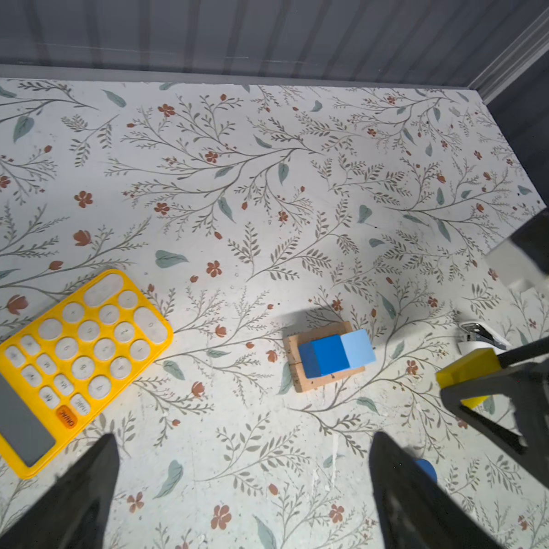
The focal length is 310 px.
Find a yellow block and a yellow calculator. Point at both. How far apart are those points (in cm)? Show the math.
Yellow block: pixel (479, 363), depth ~ 25.6 cm
Yellow calculator: pixel (43, 384), depth ~ 23.1 cm
Offset across the image ~ 34.6 cm
Depth offset = 25.6 - 23.1 = 2.5 cm
Distance = sqrt(offset across the image**2 + depth offset**2) = sqrt(34.6**2 + 2.5**2) = 34.7 cm
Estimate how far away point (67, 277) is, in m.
0.276
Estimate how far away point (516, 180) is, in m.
0.530
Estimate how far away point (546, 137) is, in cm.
55.7
